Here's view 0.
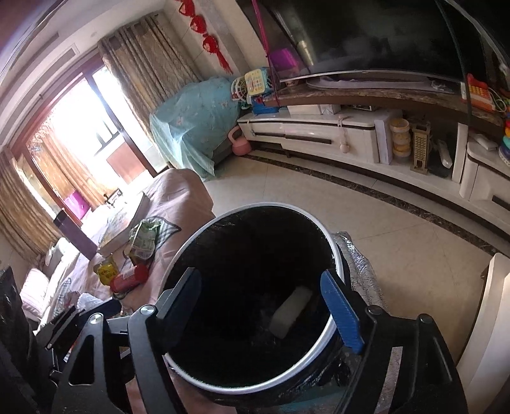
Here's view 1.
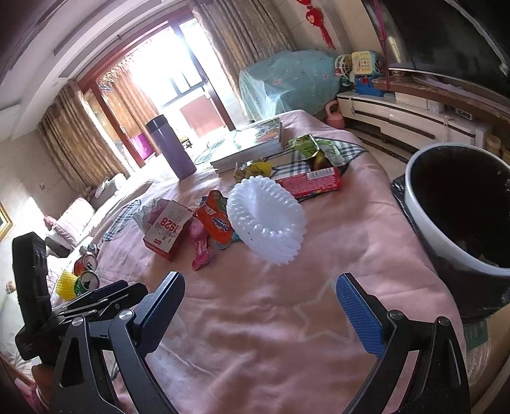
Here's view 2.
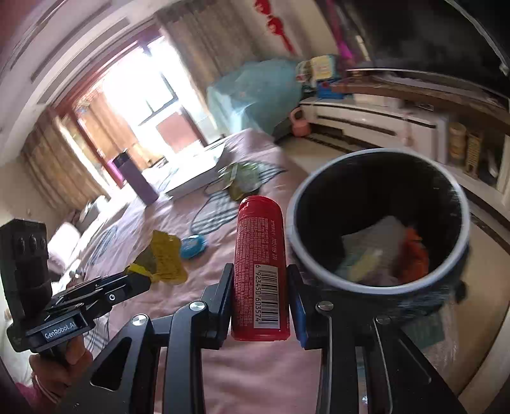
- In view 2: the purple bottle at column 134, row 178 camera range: 512 mm
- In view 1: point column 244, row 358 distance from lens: 130 mm
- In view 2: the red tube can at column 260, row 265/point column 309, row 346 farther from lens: the red tube can at column 260, row 265
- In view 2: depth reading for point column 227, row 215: 316 mm
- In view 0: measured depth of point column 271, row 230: 236 mm
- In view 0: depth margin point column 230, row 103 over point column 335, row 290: 1332 mm
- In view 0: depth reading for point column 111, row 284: 262 mm
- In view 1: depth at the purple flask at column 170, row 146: 468 mm
